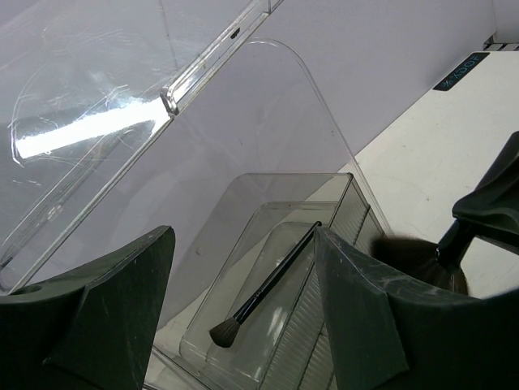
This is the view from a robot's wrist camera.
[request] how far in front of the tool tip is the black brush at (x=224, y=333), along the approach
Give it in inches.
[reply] About 0.8 in.
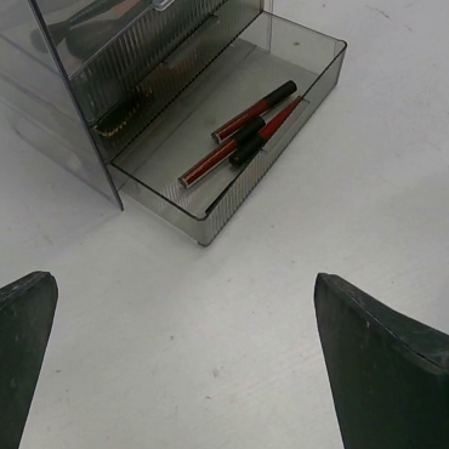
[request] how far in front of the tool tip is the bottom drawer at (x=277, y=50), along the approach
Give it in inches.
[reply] About 15.9 in.
